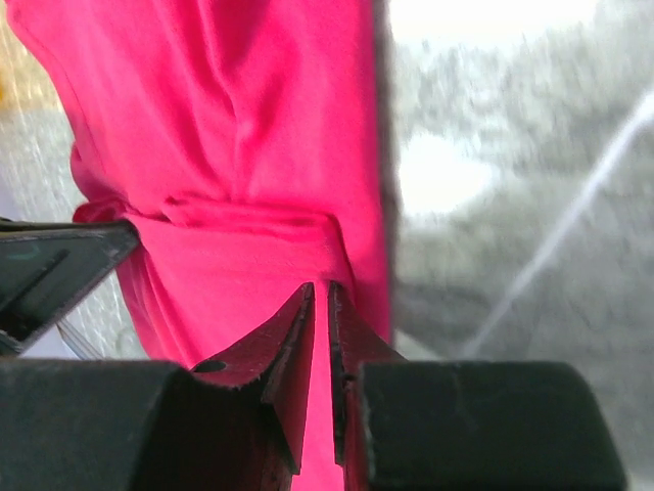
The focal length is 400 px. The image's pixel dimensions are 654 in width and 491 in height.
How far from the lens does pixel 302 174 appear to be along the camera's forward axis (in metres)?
0.13

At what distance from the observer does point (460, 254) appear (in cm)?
11.5

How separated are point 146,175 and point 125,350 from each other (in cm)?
31.4

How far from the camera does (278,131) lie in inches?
5.29

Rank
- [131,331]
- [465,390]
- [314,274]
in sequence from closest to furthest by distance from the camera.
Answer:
[465,390] < [314,274] < [131,331]

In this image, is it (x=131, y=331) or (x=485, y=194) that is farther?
(x=131, y=331)

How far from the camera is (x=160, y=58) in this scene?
15.6cm

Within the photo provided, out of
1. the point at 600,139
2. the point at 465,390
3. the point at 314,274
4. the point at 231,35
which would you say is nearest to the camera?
the point at 465,390

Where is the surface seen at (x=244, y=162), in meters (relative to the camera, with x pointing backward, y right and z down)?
(-0.148, -0.033, -0.030)

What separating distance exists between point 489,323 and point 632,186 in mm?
52

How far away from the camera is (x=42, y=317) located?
22.0 cm

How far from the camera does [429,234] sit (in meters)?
0.12

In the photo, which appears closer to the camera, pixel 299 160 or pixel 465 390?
pixel 465 390

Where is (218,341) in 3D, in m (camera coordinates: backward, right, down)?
(-0.216, -0.063, 0.053)

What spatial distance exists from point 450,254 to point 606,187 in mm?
43

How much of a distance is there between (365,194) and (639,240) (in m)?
0.07

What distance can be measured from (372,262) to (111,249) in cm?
16.9

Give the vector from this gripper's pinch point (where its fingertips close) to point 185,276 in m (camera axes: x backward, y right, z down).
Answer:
(-0.054, -0.071, -0.002)

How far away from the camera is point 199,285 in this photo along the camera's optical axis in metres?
0.20

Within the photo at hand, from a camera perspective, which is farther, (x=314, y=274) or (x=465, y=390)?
(x=314, y=274)

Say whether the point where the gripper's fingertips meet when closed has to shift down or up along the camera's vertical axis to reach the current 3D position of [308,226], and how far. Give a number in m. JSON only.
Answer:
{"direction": "up", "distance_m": 0.024}

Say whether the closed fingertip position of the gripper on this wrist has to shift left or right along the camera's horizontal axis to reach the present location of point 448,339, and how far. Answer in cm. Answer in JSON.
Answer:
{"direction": "right", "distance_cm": 4.2}

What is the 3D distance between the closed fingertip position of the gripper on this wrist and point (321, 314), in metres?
0.01

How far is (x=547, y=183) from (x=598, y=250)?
1.9 cm

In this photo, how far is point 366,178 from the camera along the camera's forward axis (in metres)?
0.12

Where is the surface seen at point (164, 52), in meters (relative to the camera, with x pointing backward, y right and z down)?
(-0.154, -0.066, -0.074)

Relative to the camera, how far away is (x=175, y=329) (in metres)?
0.23
